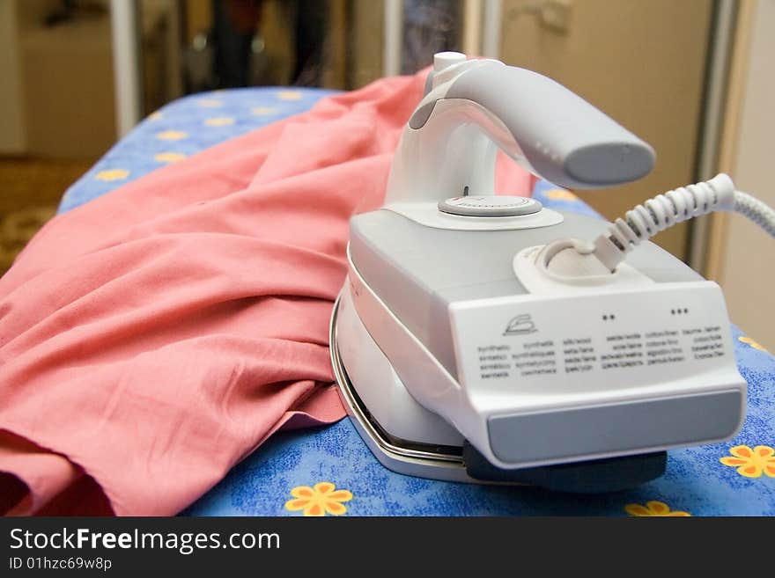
Looking at this photo, what's the depth of the round control knob seen at (490, 206)?
A. 196.0 cm B. 134.8 cm C. 63.8 cm D. 92.7 cm
C
which one closer to camera, the spot at (387, 437) or the steam iron?
A. the steam iron B. the spot at (387, 437)
A
depth of the spot at (274, 315) relative to the spot at (673, 405), how much more
A. 2.6 cm B. 4.8 cm C. 15.4 cm D. 8.6 cm
C
How far is the spot at (421, 446) from where the picture was taken?
A. 126.1 cm B. 59.2 cm
B
what is distance between the steam iron seen at (517, 317) and the round control knob seen at (490, 206)
A. 6.6 cm B. 13.1 cm
B
Calculate the distance from the spot at (673, 405) to the spot at (387, 437).
A. 26.4 cm B. 3.9 cm C. 13.9 cm D. 7.4 cm
C
